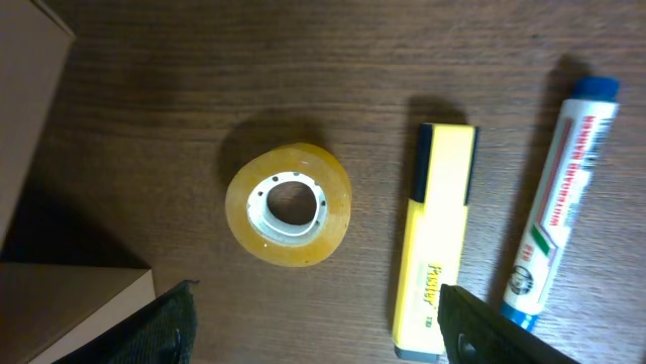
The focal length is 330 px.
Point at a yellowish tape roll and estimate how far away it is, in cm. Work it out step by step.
Position in the image: (293, 246)
Edge pixels: (225, 205), (349, 205)
Apparent size = 349 - 225 = 124 px
Actual size ~ 5.6 cm
Distance from the camera = focal length * actual size / apparent size = 330 * 5.6 / 124 = 14.9 cm
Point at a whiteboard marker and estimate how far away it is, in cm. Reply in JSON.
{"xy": [588, 110], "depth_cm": 12.3}
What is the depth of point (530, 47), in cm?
13.3
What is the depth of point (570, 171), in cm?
12.9
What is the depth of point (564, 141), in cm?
13.0
